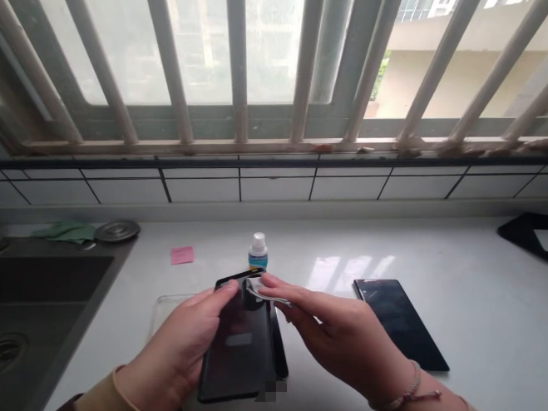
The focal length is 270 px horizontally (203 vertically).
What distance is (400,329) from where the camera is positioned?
37.0 cm

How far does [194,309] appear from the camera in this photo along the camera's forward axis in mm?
265

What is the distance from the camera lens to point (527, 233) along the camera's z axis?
1.841 feet

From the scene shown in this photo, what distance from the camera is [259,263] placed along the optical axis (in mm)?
448

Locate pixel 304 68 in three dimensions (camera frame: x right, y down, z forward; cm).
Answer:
(4.4, -27.2, 41.5)

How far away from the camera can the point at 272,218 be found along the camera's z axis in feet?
2.07

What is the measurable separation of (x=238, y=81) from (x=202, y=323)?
0.44 meters

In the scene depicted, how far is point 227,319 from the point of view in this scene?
0.947ft

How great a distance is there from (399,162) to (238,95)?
337 millimetres

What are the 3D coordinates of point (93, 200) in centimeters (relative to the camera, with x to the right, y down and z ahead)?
(-38.4, -1.4, 53.3)

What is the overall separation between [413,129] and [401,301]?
38.8 centimetres

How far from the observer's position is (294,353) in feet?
1.08

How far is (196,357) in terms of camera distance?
0.24 meters

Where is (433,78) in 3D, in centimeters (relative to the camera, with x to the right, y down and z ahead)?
(24.5, -26.2, 45.2)

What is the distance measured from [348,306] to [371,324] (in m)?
0.03

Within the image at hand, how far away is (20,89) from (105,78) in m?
0.20

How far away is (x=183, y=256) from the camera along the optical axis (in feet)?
1.57

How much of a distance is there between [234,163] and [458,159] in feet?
1.41
